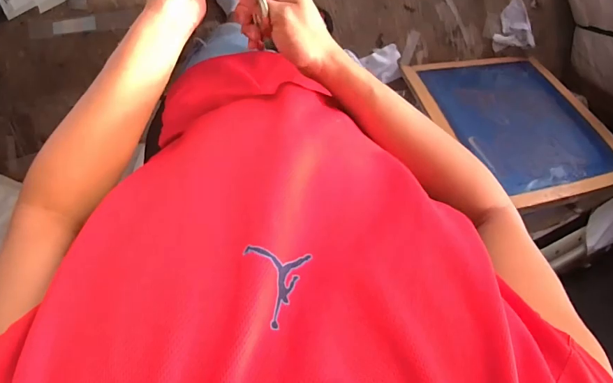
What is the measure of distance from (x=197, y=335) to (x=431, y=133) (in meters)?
0.300

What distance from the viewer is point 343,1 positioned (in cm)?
126.4

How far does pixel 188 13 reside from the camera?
0.408 m

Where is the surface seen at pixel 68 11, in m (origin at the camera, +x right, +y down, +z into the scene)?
(-0.778, -0.586, 1.181)

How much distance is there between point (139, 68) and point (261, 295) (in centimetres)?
26.7

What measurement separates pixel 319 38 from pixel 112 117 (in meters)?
0.213

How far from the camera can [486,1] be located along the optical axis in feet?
4.265

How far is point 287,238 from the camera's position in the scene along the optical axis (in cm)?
25.8

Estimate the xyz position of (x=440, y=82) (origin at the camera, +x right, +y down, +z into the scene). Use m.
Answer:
(0.443, -0.322, 1.318)

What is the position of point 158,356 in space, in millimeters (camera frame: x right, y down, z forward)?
(-64, 82, 188)

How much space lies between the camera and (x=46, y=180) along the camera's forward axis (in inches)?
13.03

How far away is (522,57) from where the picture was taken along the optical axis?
53.53 inches

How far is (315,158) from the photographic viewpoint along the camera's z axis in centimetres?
32.3

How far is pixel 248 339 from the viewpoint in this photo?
0.203 meters

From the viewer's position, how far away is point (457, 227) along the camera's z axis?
285 millimetres
